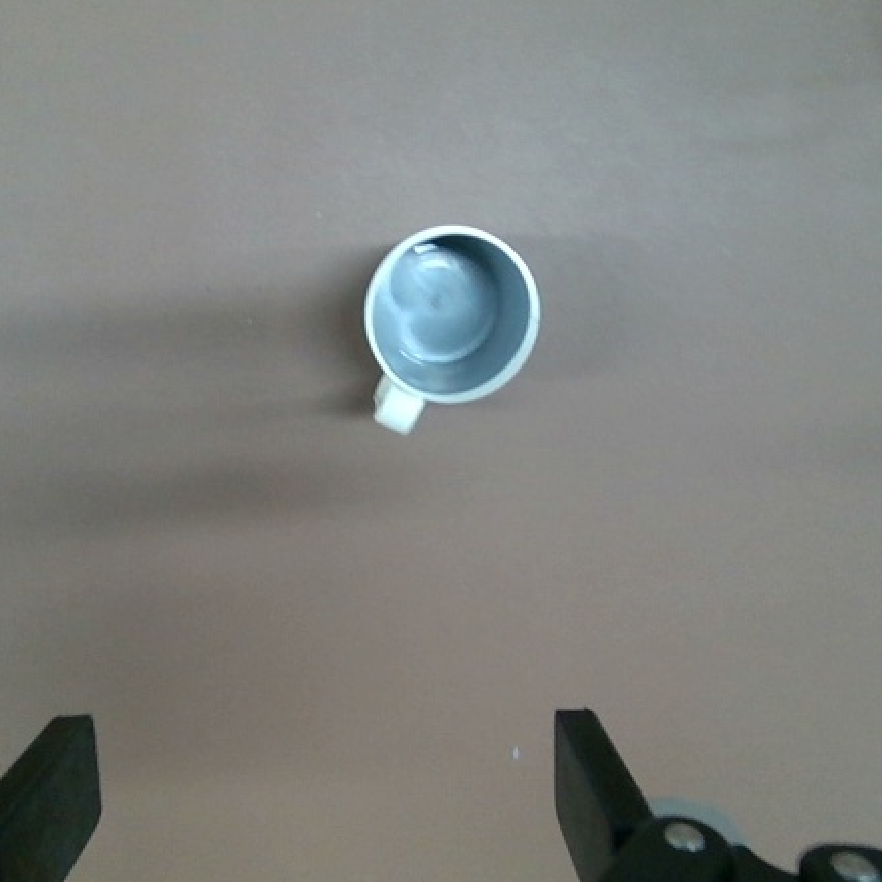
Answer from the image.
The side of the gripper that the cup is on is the right.
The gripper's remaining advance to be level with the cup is 30.2 cm.
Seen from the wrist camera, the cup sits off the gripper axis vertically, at 10.4 cm up.
